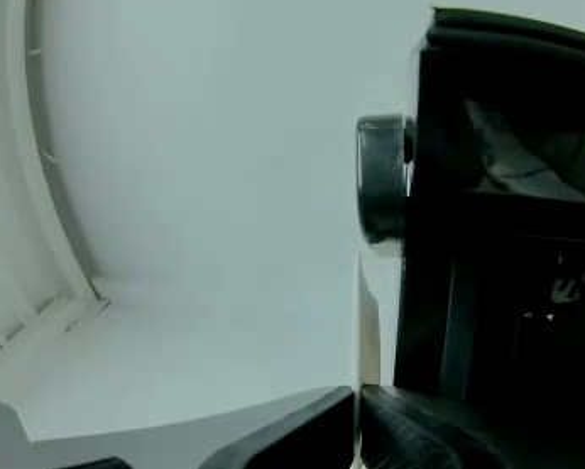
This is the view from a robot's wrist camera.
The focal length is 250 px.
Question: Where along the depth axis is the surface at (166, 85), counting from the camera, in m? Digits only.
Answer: 0.806

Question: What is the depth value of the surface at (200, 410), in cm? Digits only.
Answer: 72.0

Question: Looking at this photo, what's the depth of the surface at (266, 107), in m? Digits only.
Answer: 0.729

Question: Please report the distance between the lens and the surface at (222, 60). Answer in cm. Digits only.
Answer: 71.6

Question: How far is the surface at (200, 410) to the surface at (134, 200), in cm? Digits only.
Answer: 82.7

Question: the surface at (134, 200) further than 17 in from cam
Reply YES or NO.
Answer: YES.

